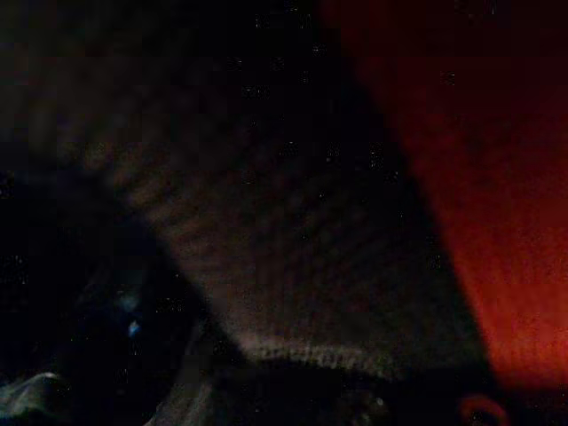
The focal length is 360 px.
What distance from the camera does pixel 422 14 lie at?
1.23 inches

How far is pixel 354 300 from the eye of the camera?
0.247ft

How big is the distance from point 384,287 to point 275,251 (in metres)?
0.024

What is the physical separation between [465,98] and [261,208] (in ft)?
0.131

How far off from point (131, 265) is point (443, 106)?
7.5 centimetres

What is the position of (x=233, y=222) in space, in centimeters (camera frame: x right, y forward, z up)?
(-0.9, 6.7, -0.2)

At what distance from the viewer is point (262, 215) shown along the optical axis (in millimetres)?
66

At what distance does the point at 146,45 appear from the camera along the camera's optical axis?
45mm

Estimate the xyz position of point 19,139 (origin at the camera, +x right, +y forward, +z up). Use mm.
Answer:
(-38, 52, 10)

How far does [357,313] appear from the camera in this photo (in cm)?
7.7

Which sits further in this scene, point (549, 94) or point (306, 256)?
point (306, 256)

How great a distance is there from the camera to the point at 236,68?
5.5cm

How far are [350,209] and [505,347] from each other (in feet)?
0.139

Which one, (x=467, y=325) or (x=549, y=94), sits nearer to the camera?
(x=549, y=94)

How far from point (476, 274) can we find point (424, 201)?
0.050 feet

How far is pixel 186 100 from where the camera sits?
5.2 cm

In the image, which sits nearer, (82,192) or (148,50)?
(148,50)

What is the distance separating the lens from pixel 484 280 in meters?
0.061

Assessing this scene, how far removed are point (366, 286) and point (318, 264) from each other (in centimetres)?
1.1

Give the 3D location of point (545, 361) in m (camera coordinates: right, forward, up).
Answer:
(0.049, 0.067, -0.028)

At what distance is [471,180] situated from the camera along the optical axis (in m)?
0.059
